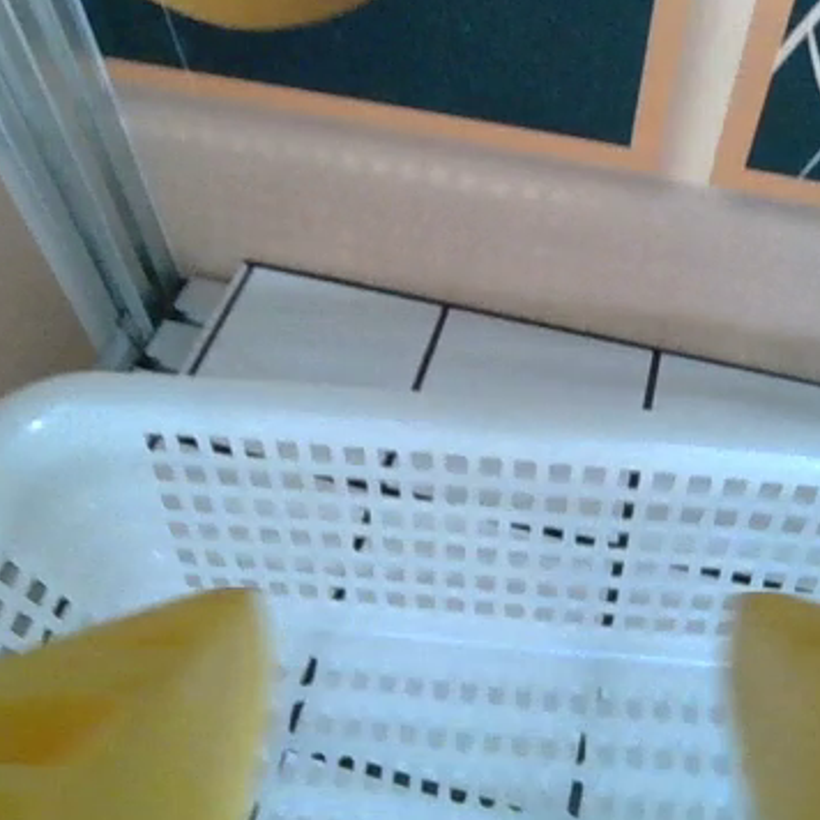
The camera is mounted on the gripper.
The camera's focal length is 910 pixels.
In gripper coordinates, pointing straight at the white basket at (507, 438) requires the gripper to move down.
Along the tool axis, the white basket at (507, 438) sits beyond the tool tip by 15.5cm.
